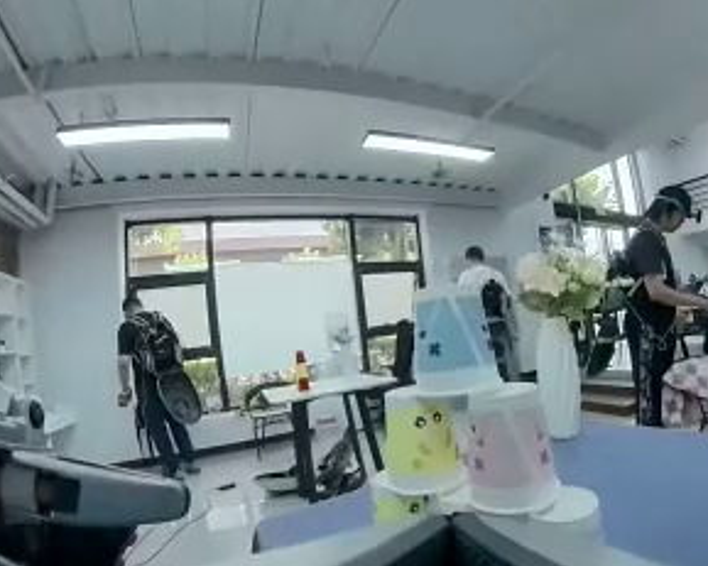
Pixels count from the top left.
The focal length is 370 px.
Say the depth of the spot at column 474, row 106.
2.87 m
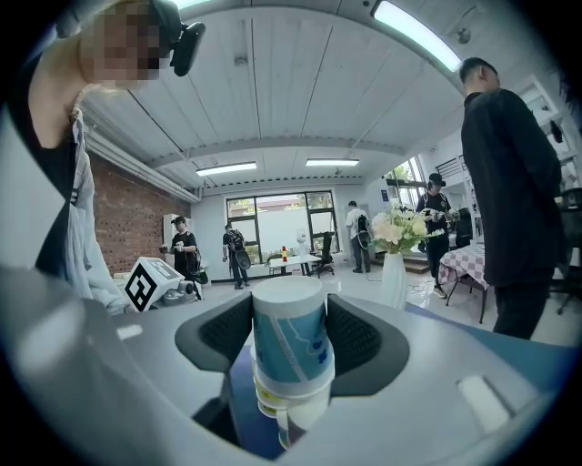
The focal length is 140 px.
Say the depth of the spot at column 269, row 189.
4.26 m
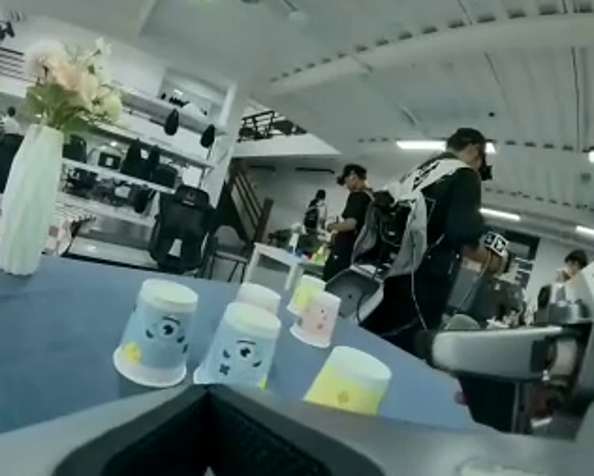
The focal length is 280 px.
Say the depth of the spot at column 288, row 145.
5.86 m
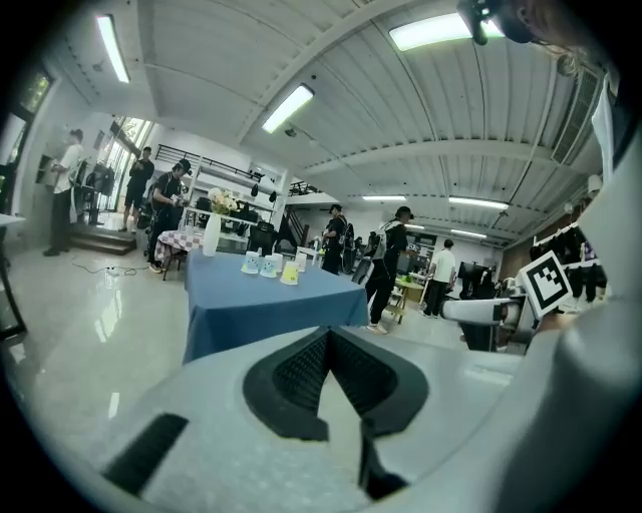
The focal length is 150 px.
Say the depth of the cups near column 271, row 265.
0.62 m
